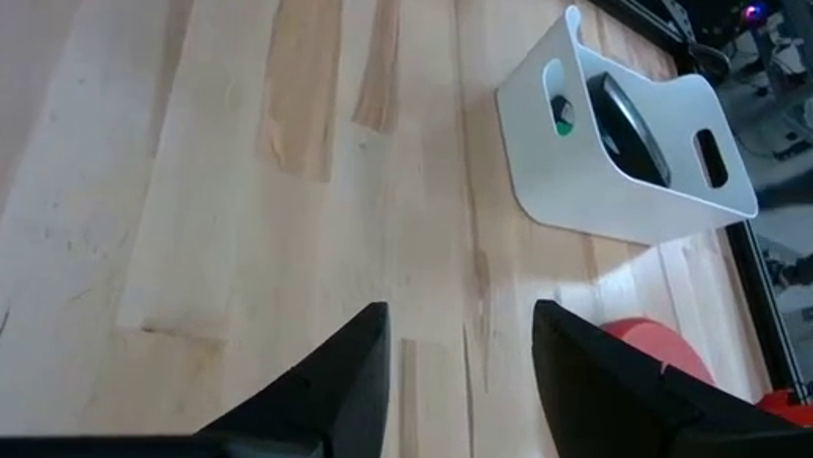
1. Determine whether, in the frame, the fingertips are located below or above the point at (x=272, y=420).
above
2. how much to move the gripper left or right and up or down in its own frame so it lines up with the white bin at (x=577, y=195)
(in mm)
right: 91 / down: 34
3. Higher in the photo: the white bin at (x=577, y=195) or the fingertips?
the white bin at (x=577, y=195)
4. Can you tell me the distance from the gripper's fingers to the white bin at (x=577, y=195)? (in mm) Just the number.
252
